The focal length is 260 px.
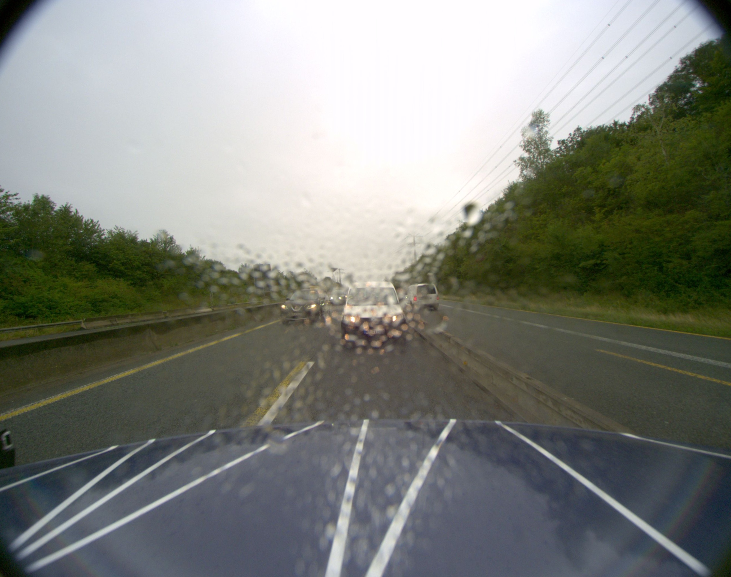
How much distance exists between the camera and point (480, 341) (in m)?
7.63

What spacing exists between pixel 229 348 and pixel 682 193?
69.7 feet

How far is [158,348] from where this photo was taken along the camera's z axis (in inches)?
289

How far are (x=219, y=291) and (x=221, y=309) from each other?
17.0 m

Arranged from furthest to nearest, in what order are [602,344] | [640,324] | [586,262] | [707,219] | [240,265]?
[240,265] → [586,262] → [707,219] → [640,324] → [602,344]

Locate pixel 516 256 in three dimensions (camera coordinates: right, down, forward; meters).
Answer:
(13.37, -3.09, 23.01)

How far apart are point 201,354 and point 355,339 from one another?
4.56 metres

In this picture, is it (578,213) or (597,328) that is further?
(578,213)

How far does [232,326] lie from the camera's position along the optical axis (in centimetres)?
1145

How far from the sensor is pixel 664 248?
36.3 ft

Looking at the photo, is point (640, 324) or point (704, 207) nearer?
point (640, 324)

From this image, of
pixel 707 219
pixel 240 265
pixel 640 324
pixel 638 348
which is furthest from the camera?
pixel 240 265

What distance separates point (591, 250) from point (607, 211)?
22.6 ft

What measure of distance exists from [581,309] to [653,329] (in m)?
4.88

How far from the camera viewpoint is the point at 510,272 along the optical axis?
77.0 ft

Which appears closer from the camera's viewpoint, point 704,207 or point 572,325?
point 572,325

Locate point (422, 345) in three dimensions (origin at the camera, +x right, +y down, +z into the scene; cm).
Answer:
(158, 155, 738)

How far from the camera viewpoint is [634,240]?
12.3m

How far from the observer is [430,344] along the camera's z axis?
22.6ft

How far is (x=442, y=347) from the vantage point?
229 inches

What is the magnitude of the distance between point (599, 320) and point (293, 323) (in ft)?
41.8

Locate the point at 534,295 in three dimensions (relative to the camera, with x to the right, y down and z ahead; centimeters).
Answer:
(1281, 33, 1969)

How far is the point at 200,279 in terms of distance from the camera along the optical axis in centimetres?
4894
